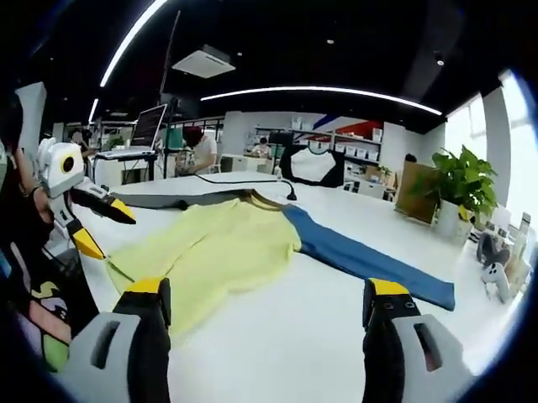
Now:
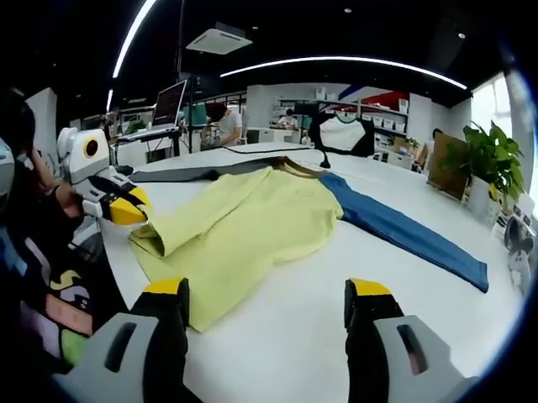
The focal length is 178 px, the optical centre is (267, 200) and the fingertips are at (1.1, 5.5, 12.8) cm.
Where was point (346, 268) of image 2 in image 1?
[303, 298]
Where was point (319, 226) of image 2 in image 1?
[277, 258]
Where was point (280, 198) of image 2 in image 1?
[244, 230]
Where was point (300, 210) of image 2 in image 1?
[261, 242]
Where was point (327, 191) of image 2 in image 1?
[289, 224]
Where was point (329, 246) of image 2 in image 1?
[285, 277]
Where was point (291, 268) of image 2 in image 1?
[246, 298]
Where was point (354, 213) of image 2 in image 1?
[312, 246]
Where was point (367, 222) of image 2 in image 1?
[324, 254]
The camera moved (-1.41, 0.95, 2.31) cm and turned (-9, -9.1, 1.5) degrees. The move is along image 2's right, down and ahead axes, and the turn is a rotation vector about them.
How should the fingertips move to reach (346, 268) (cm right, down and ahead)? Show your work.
Match in image 1: (303, 298)
Lens distortion: too large to triangulate
Depth by eye ≈ 16.3 cm
Right of the camera ≈ 8.3 cm
Down from the camera ≈ 7.1 cm
From the fingertips = (right, down, depth) - fingertips = (8.3, 7.1, 16.3) - (1.1, 5.5, 12.8) = (7.2, 1.6, 3.5) cm
Between the fingers? no
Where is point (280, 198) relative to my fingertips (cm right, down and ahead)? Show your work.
Match in image 1: (244, 230)
Lens distortion: small
Corrected for the turn = (244, 230) rotated by (9, 9.1, -1.5) degrees = (273, 202)
Parallax in x = 273 - 280 = -7 px, too small to triangulate
Depth by eye ≈ 30.3 cm
Right of the camera = (x - centre x) * depth / focal length = (280 - 267) * 30.3 / 178 = 2.2 cm
Down from the camera = (y - centre y) * depth / focal length = (198 - 200) * 30.3 / 178 = -0.3 cm
From the fingertips = (right, down, depth) - fingertips = (2.2, -0.3, 30.3) - (1.1, 5.5, 12.8) = (1.1, -5.8, 17.5) cm
Between the fingers? no
